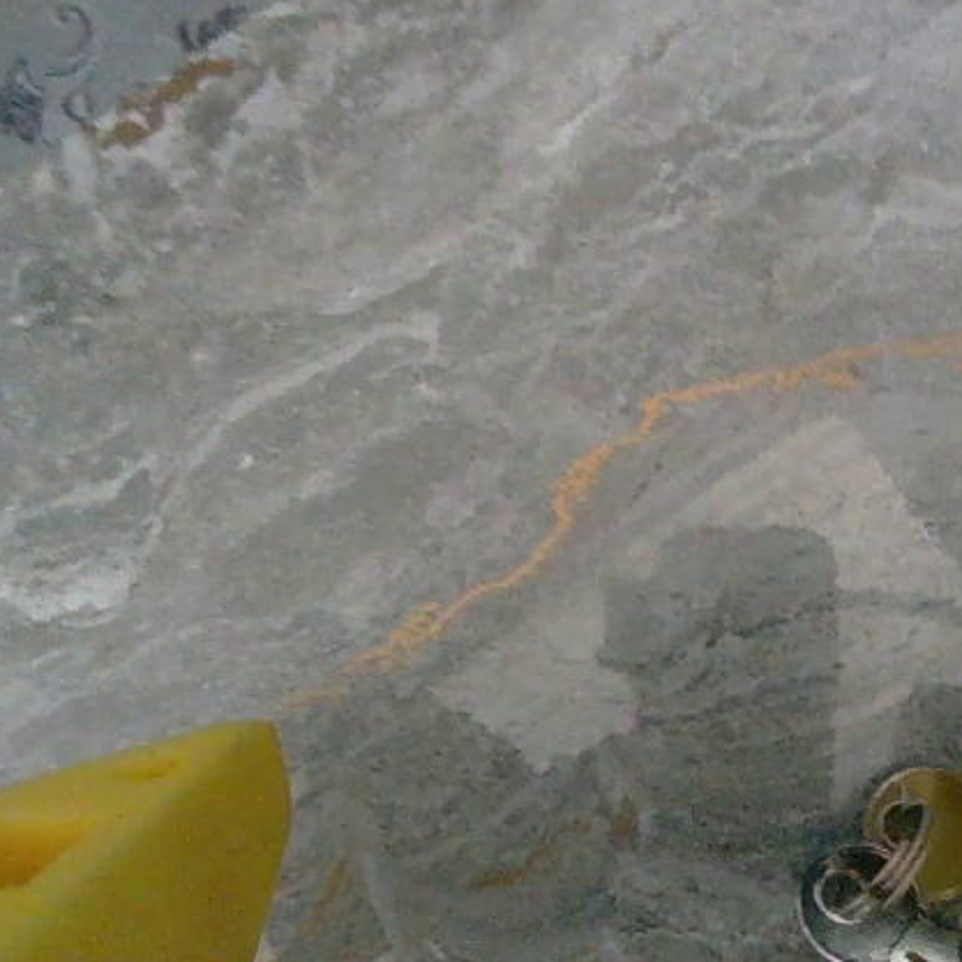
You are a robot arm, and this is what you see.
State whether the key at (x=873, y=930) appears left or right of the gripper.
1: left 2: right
2
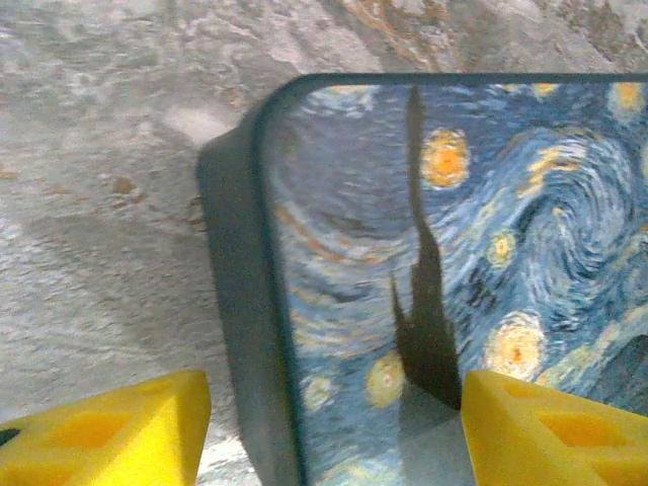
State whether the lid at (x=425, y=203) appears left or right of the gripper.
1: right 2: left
1
